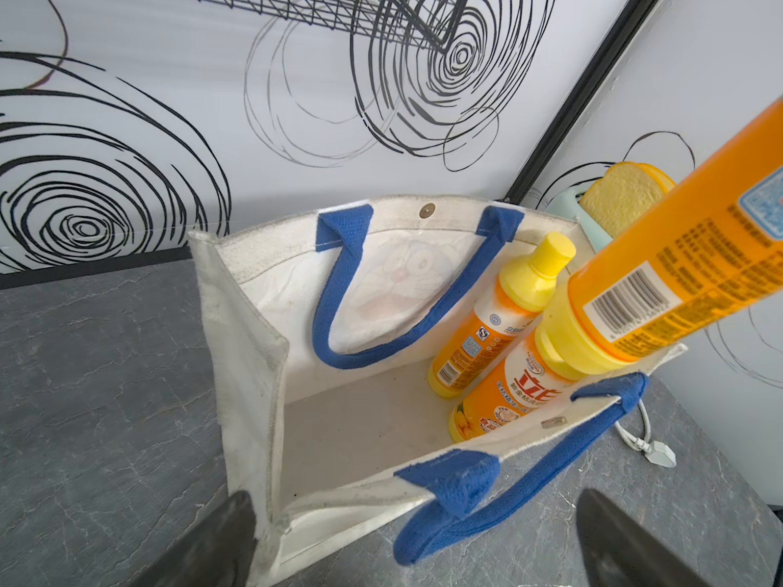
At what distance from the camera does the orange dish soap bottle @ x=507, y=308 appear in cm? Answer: About 31.1 cm
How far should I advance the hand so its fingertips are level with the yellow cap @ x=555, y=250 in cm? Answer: About 20.0 cm
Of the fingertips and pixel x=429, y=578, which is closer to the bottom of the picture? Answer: Pixel x=429, y=578
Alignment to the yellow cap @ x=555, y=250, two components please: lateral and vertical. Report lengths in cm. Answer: Right 11.3 cm, then up 0.4 cm
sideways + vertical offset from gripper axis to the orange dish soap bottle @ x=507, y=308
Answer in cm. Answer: Right 8.5 cm, then down 5.2 cm
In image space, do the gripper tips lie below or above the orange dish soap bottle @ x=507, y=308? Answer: Below
